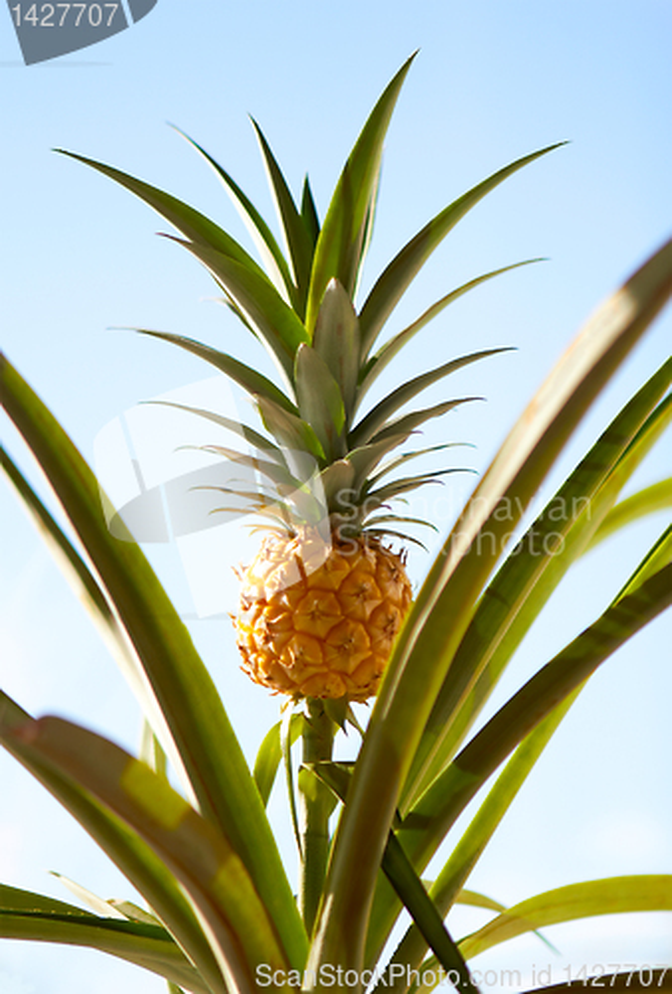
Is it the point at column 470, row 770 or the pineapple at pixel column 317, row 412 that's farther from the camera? pineapple at pixel column 317, row 412
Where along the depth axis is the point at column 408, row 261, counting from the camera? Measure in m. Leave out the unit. 0.469
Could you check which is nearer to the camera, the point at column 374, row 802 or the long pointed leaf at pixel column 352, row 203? point at column 374, row 802
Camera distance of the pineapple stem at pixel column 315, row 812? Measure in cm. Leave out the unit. 41.4
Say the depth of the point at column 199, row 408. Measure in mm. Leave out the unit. 455
